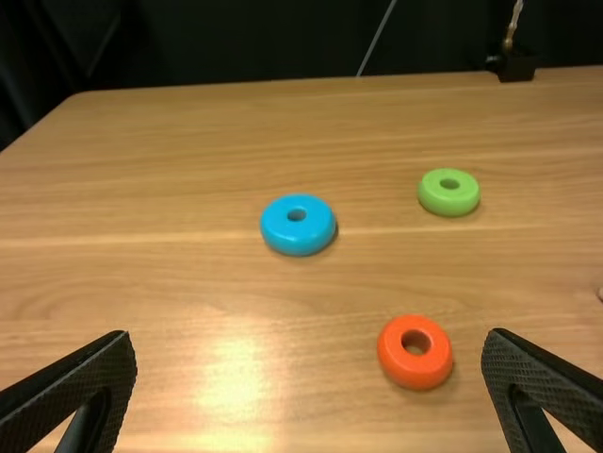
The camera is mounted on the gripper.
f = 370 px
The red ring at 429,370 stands 2 cm high.
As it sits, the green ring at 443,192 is 2 cm tall.
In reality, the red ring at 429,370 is 4 cm wide.
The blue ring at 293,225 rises 2 cm from the table.
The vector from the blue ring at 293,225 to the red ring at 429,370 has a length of 14 cm.
